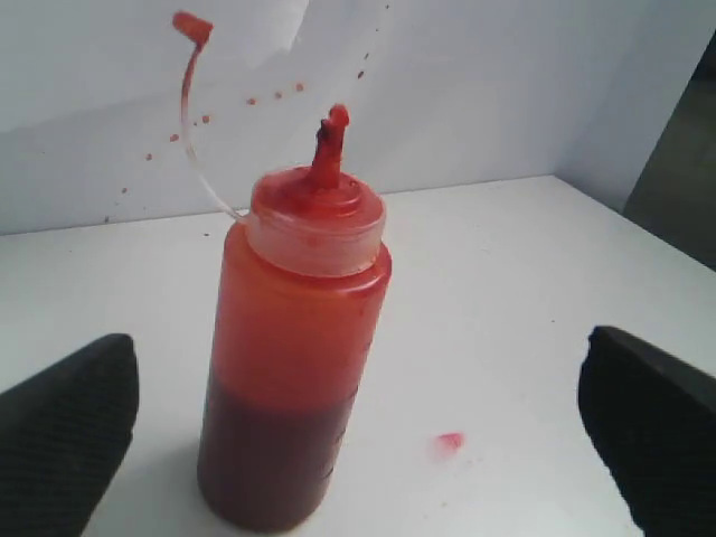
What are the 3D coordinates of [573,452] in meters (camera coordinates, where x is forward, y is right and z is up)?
(0.355, 0.139, -0.133)

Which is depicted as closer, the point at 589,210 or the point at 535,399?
the point at 535,399

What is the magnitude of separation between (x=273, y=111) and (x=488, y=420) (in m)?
0.30

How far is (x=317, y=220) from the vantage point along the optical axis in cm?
19.5

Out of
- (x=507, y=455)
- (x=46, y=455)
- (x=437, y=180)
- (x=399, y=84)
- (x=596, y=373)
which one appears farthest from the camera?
(x=437, y=180)

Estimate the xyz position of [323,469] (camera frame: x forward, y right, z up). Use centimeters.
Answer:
(25.9, -1.5, -10.5)

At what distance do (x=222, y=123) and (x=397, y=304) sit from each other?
0.20 meters

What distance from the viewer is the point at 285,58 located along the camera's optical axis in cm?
44.5

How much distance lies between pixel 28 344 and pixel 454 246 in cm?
36.8

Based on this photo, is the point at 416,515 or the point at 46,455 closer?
the point at 46,455

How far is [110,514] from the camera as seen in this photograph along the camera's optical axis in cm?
25.6

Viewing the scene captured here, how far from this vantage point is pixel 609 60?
0.69 metres

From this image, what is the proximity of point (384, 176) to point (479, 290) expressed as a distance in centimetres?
17.4

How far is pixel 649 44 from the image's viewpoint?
2.174 feet

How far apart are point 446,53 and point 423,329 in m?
0.28

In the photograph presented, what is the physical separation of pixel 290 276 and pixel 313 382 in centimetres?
4.7

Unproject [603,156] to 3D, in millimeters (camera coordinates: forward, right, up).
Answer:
(738, 329, 117)

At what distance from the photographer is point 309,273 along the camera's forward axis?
0.650 feet

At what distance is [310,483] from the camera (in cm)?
25.6

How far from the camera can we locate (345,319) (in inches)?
8.07

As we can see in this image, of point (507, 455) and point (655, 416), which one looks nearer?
point (655, 416)

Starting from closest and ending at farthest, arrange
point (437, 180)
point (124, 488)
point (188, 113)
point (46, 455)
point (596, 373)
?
point (46, 455), point (596, 373), point (124, 488), point (188, 113), point (437, 180)

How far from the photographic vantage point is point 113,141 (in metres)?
0.41
